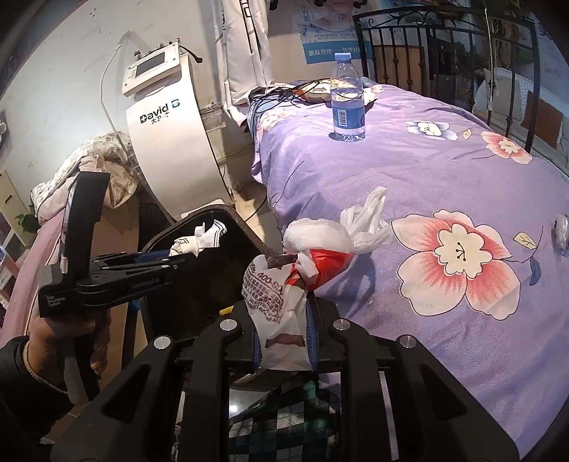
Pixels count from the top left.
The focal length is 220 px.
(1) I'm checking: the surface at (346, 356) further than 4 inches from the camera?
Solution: nope
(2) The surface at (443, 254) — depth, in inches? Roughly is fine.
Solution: 7
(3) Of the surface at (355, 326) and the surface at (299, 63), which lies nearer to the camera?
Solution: surface at (355, 326)
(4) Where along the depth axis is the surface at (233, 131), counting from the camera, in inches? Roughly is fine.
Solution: 51
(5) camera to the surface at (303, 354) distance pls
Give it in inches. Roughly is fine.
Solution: 3
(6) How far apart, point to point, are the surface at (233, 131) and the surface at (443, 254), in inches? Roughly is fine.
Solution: 55
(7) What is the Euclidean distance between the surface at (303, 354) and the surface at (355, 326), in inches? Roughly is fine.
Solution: 1
